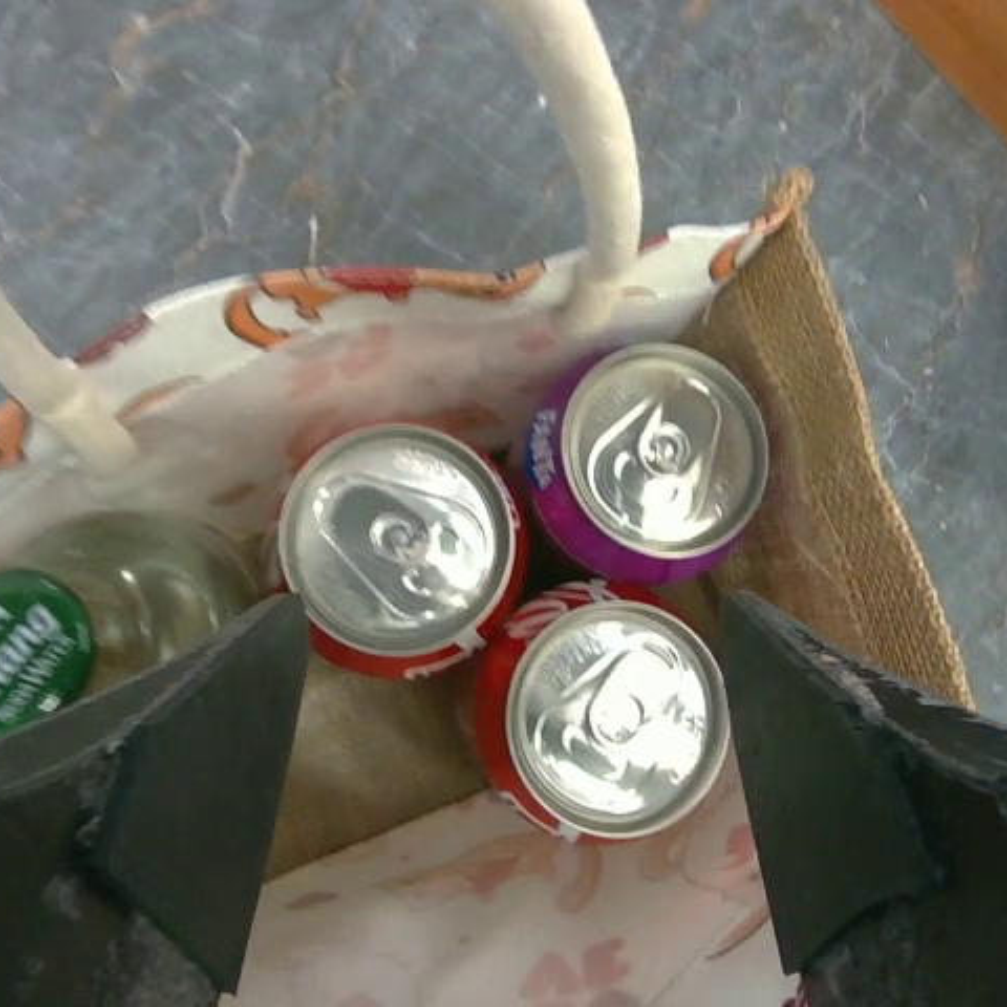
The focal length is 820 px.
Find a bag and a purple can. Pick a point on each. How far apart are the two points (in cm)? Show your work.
Bag: pixel (846, 504), depth ~ 18.7 cm
Purple can: pixel (661, 458), depth ~ 20.3 cm
Gap in the image plane ~ 4.1 cm
Depth gap = 20.3 - 18.7 = 1.6 cm
Total distance = sqrt(gap in the image plane**2 + depth gap**2) = sqrt(4.1**2 + 1.6**2) = 4.4 cm
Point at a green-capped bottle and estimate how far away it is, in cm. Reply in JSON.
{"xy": [3, 647], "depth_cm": 12.4}
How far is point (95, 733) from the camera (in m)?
0.09
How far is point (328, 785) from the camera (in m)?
0.28
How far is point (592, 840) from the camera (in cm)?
19.5
